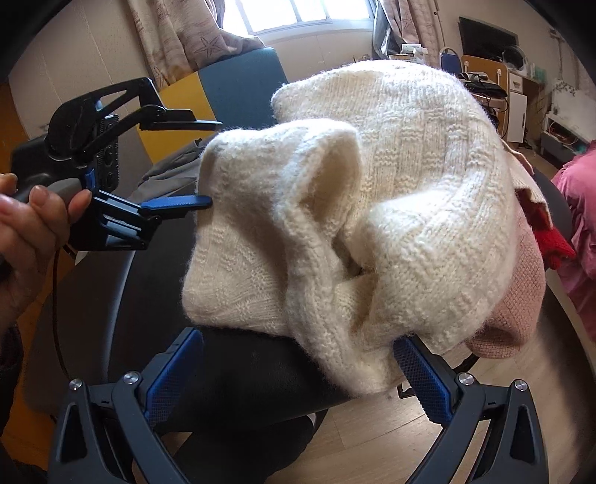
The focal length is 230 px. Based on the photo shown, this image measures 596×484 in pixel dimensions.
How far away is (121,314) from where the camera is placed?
0.290 metres

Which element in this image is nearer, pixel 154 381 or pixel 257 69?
pixel 154 381

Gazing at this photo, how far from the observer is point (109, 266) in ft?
1.368

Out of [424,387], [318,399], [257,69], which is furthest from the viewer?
[257,69]

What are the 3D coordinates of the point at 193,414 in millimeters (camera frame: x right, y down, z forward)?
(-100, 151, 163)

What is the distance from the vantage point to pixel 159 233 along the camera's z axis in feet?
1.375

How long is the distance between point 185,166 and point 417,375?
1.004 meters

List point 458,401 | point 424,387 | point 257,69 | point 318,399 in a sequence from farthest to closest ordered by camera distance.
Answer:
point 257,69, point 318,399, point 424,387, point 458,401

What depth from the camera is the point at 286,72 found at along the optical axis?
0.971m

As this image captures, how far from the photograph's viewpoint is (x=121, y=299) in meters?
0.316

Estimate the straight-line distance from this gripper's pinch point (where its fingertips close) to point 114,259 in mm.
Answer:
545

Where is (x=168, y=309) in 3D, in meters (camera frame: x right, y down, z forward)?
(-0.174, 0.072, 0.266)

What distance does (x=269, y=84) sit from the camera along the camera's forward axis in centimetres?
81.2

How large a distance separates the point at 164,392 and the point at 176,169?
3.195ft

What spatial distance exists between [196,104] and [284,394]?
1.099m

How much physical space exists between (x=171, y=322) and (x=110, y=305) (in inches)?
8.23

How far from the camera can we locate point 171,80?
2.436 feet

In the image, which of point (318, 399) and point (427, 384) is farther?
point (318, 399)

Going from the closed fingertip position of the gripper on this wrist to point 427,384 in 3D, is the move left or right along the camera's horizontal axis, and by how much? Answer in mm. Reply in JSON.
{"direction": "right", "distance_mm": 50}

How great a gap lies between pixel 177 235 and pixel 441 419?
0.444 metres

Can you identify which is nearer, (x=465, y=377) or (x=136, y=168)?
(x=465, y=377)

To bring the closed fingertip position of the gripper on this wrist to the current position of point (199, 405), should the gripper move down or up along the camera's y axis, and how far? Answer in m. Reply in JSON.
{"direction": "down", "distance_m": 0.105}

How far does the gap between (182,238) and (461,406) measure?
42.1 cm

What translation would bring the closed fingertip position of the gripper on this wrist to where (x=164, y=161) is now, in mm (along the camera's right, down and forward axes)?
(-584, -447, 678)

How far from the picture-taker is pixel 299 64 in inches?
37.59

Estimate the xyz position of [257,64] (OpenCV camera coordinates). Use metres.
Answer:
(-0.185, -0.869, 0.754)

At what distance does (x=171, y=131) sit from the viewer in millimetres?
807
